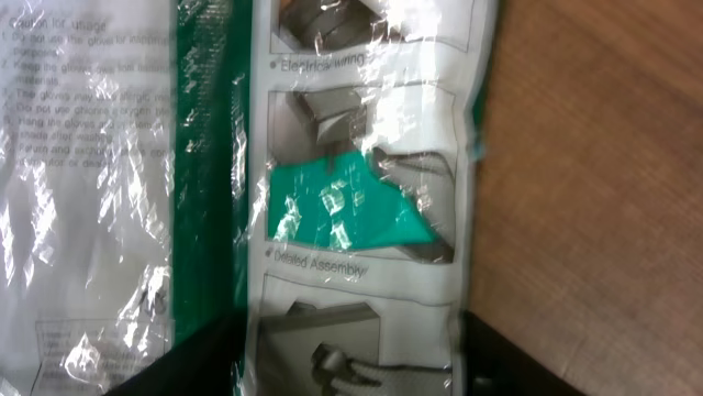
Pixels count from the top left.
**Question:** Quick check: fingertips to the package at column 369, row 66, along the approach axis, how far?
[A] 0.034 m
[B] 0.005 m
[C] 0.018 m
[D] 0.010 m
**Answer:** [A]

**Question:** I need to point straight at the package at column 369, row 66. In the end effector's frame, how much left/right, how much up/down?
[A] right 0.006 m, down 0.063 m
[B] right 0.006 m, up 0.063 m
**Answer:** [B]

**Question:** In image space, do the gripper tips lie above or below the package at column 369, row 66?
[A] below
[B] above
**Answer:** [A]

